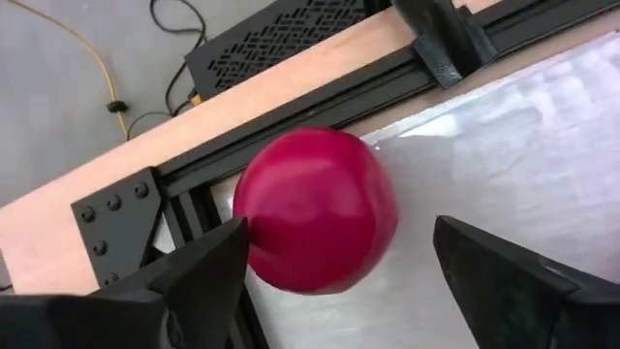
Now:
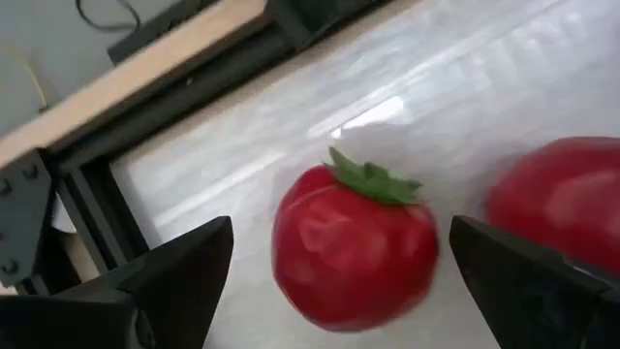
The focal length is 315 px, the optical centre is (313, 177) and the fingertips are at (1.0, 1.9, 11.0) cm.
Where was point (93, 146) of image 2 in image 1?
[201, 171]
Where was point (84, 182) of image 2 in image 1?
[191, 207]
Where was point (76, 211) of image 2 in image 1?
[179, 235]
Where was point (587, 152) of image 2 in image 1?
out of view
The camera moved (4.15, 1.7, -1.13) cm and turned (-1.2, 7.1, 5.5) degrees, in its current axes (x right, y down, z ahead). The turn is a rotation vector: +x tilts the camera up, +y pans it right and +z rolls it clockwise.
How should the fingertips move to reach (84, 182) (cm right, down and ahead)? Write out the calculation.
In image 1: (191, 207)
Lens distortion: small
Corrected for the turn = (191, 207) rotated by (1.2, -7.1, -5.5) degrees = (147, 216)
Parallax in x = 147 - 84 = 63 px
Pixels from centre = 147 - 313 = -166 px
Depth = (focal length * move right - pixels from centre * move ahead) / parallax = (315 * 4.15 - (-166) * (-1.13)) / 63 = (1307.25 - 187.58) / 63 = 1119.67 / 63 = 17.8 cm
Right of the camera ~ -13.1 cm
Down from the camera ~ 0.3 cm
From the fingertips = (right, down, depth) - fingertips = (-13.1, 0.3, 17.8) - (1.0, 1.9, 11.0) = (-14.1, -1.6, 6.8) cm
Would the fingertips close on that exact spot? no
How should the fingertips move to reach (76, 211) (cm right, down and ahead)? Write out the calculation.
In image 1: (179, 235)
Lens distortion: small
Corrected for the turn = (179, 235) rotated by (1.2, -7.1, -5.5) degrees = (137, 247)
Parallax in x = 137 - 76 = 61 px
Pixels from centre = 137 - 313 = -176 px
Depth = (focal length * move right - pixels from centre * move ahead) / parallax = (315 * 4.15 - (-176) * (-1.13)) / 61 = (1307.25 - 198.88) / 61 = 1108.37 / 61 = 18.2 cm
Right of the camera ~ -13.9 cm
Down from the camera ~ 2.0 cm
From the fingertips = (right, down, depth) - fingertips = (-13.9, 2.0, 18.2) - (1.0, 1.9, 11.0) = (-14.9, 0.1, 7.2) cm
Would the fingertips close on that exact spot? no
